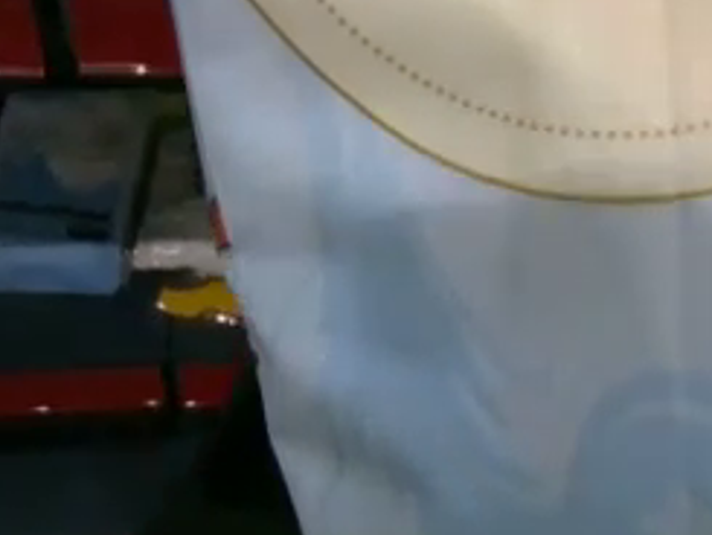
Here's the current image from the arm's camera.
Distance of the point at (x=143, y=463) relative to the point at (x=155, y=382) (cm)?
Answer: About 40.3 cm
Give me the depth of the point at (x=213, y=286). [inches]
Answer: About 32.9 in
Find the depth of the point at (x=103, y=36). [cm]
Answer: About 46.4 cm
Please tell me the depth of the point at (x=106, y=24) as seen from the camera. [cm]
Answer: About 46.1 cm
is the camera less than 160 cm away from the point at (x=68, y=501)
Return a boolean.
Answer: True
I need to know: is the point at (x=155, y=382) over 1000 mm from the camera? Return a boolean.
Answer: False
